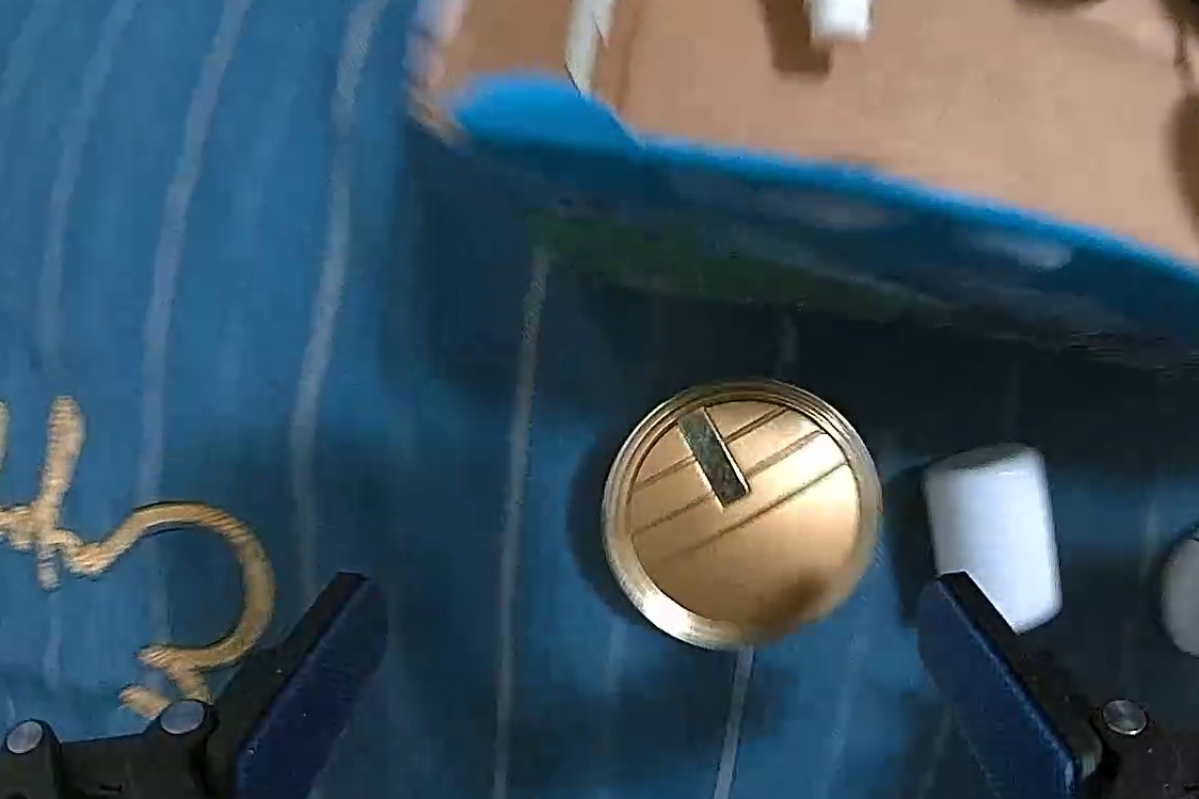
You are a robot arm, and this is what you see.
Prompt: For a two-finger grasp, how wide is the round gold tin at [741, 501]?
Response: 2.5 inches wide.

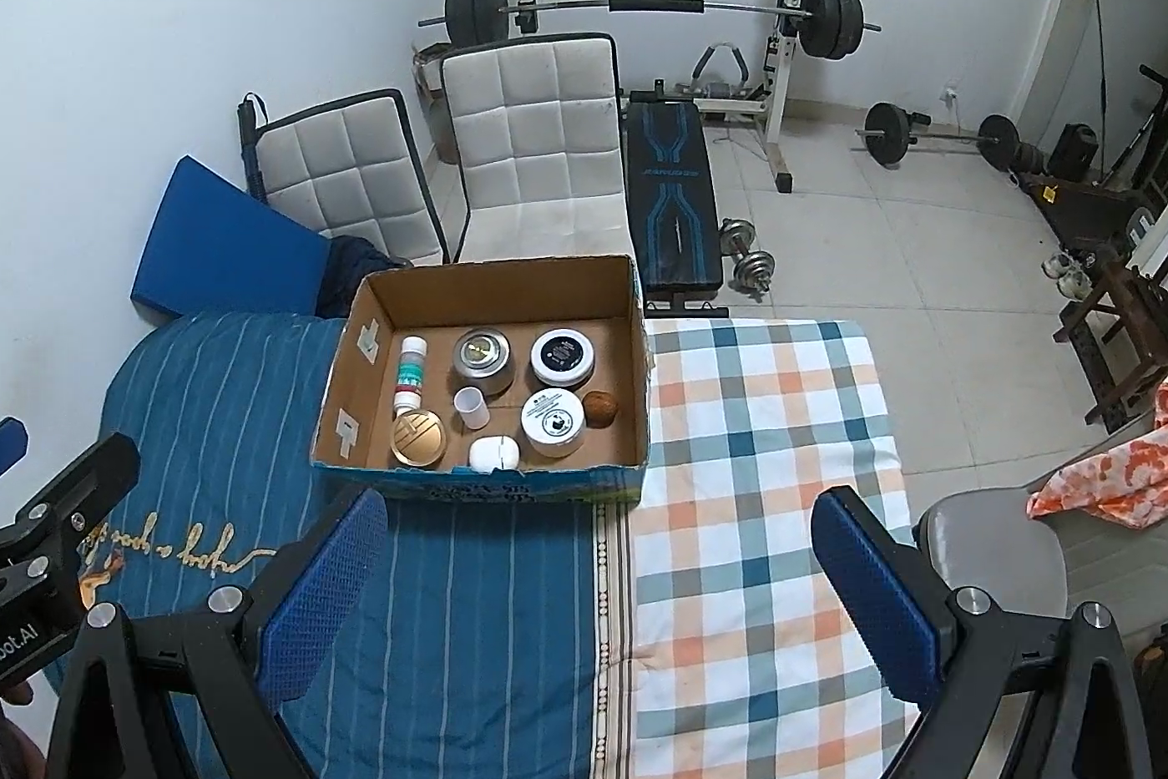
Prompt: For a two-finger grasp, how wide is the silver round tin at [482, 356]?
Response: 2.6 inches wide.

